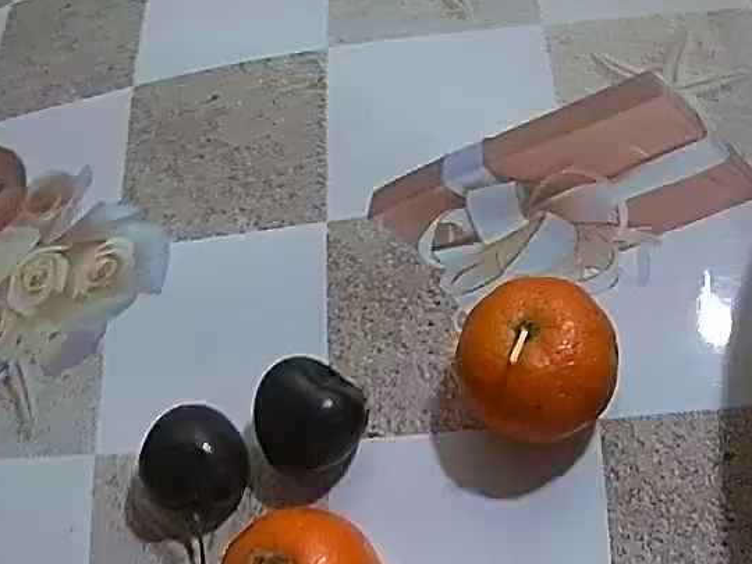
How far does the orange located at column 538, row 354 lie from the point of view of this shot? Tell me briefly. Depth: 17.7 centimeters.
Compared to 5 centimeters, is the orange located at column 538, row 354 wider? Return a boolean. False
